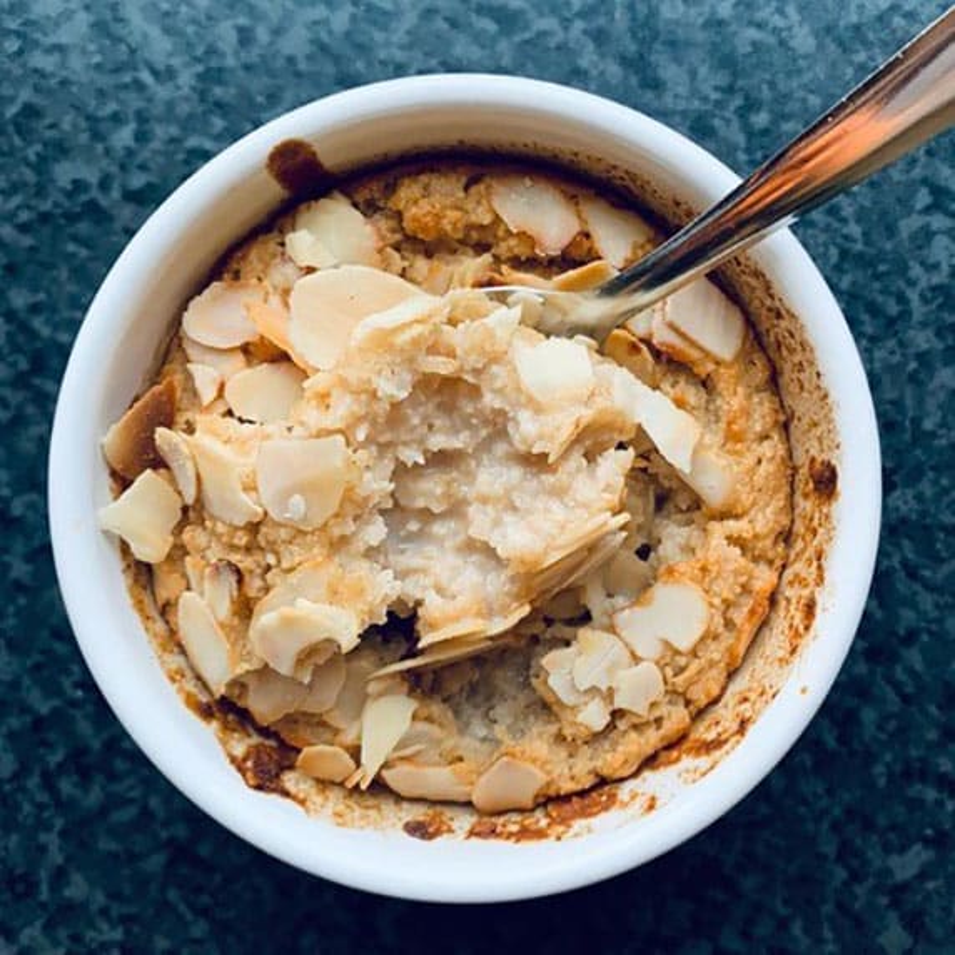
Could a parallel gripper set to 5 centimetres close around the bowl rim @ (743, 755)?
(1) No
(2) Yes
1
Depth estimate for the toasted almond flake @ (339, 308), please.
(1) 65.7 centimetres
(2) 33.3 centimetres
(3) 16.9 centimetres
2
Give me the width of the white ramekin @ (142, 336), please.
(1) 9.9 centimetres
(2) 19.2 centimetres
1
How much distance separates the camera from the bowl rim @ (743, 755)?
(1) 15.6 centimetres
(2) 22.6 centimetres
(3) 10.7 centimetres
(4) 32.9 centimetres
4
